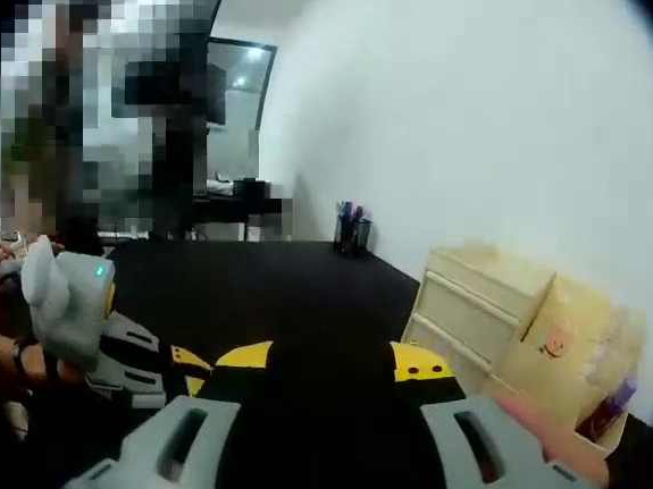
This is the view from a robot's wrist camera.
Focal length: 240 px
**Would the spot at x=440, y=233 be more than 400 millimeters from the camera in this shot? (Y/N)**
Y

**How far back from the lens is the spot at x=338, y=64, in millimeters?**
approximately 824 millimeters

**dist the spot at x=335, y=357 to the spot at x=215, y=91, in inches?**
approximately 49.1 inches

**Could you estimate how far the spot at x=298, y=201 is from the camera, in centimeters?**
approximately 118.9 centimeters

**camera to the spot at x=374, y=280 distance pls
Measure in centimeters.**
approximately 50.9 centimeters

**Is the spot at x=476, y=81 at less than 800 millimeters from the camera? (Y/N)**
Y

